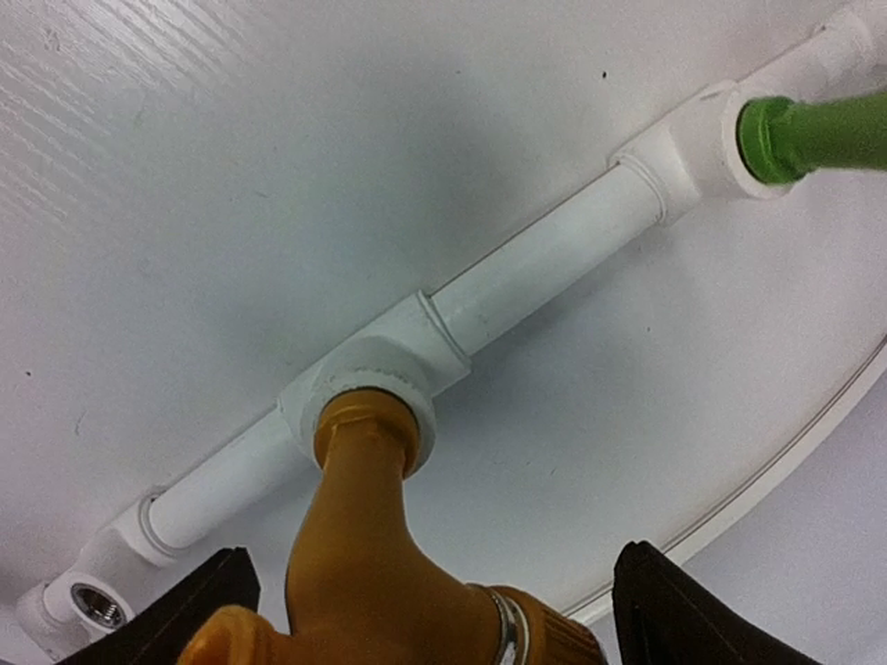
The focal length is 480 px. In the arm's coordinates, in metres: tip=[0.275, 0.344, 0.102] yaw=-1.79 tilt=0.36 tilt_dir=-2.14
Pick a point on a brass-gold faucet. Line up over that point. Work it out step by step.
Brass-gold faucet: at (367, 541)
Where the gripper would land: (392, 449)
Offset right in the picture: about -0.014 m
Offset up in the picture: about 0.016 m (as if seen from straight overhead; perspective puts the point's pixel below the landing spot)
Picture right, in the arm's axes = (cos(yaw), sin(yaw)) = (cos(-1.79), sin(-1.79)) = (-0.217, -0.976)
Picture up, in the arm's axes = (-sin(yaw), cos(yaw)) = (0.976, -0.217)
Move = offset right * picture right + offset up * picture up = -0.014 * (-0.217, -0.976) + 0.016 * (0.976, -0.217) = (0.019, 0.010) m
Goal = tip + move = (0.275, 0.344) + (0.019, 0.010) = (0.294, 0.354) m
Distance to move = sqrt(0.019^2 + 0.010^2) = 0.021 m
Lined up to begin with (within 0.02 m)? 0.021 >= 0.02, so no
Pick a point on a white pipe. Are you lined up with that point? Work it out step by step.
White pipe: at (541, 256)
Where the gripper would land: (392, 449)
Offset right in the picture: about 0.063 m
Offset up in the picture: about 0.031 m
Picture right, in the arm's axes = (cos(yaw), sin(yaw)) = (cos(-1.79), sin(-1.79)) = (-0.217, -0.976)
Picture up, in the arm's axes = (-sin(yaw), cos(yaw)) = (0.976, -0.217)
Move = offset right * picture right + offset up * picture up = 0.063 * (-0.217, -0.976) + 0.031 * (0.976, -0.217) = (0.017, -0.068) m
Goal = tip + move = (0.275, 0.344) + (0.017, -0.068) = (0.292, 0.276) m
Distance to move = sqrt(0.017^2 + (-0.068)^2) = 0.070 m
Lined up (within 0.02 m)? 0.070 >= 0.02, so no
